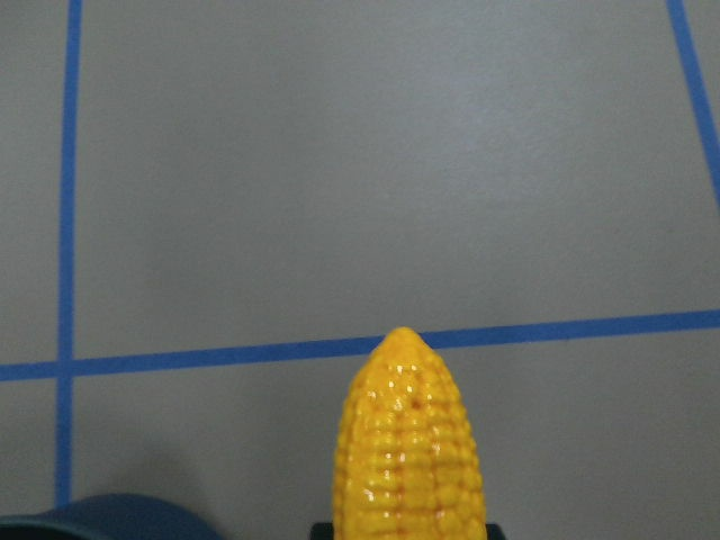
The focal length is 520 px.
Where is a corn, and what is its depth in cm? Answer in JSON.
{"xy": [408, 480], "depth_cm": 12.9}
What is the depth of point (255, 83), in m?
0.335
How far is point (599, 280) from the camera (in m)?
0.291
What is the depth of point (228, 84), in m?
0.336
